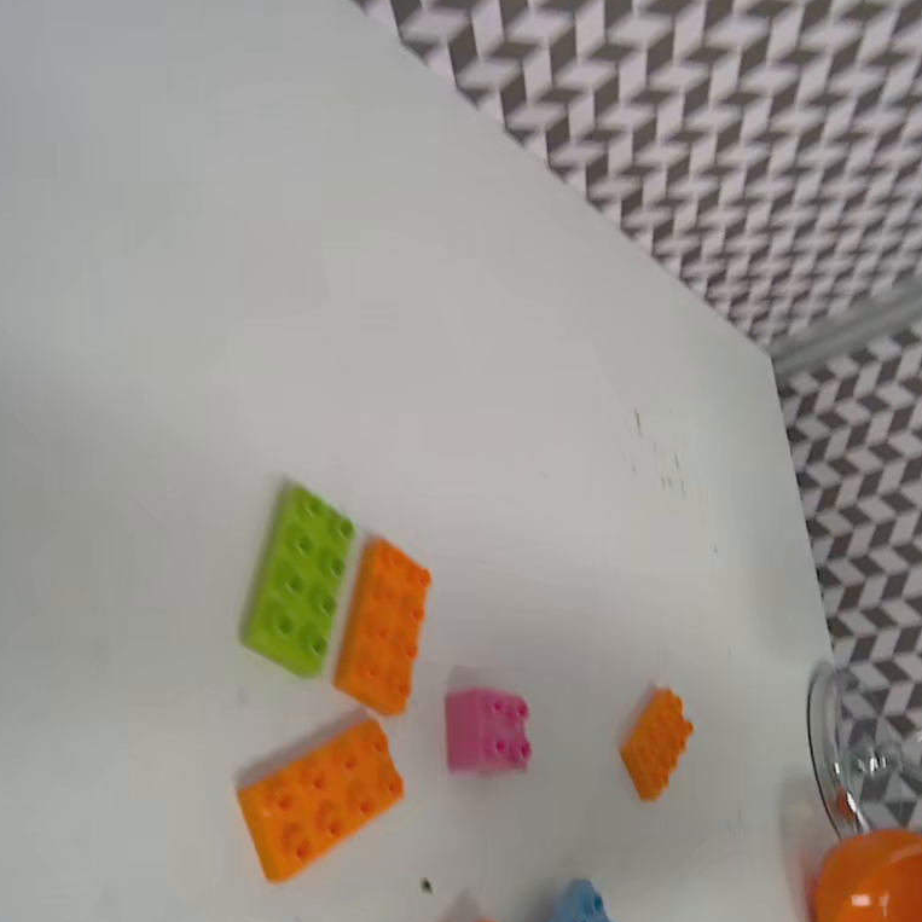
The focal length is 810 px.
Side to side, the width of the orange brick at (334, 788) is about 32 mm.
Along the camera's viewing axis, the orange brick at (334, 788) is 296 mm out.
From where the picture was taken, the lime green lego brick at (293, 607) is about 302 mm away.
